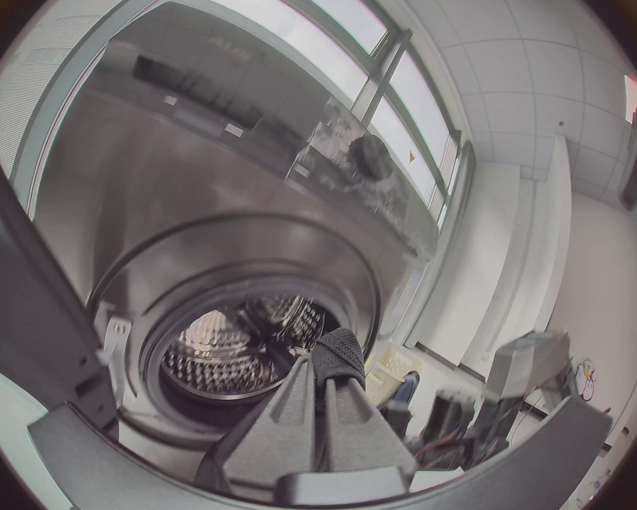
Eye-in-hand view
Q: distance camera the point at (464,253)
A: around 1.89 metres
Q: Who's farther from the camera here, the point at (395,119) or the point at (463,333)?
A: the point at (463,333)
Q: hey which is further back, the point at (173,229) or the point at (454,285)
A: the point at (454,285)
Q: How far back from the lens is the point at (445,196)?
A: around 1.95 metres
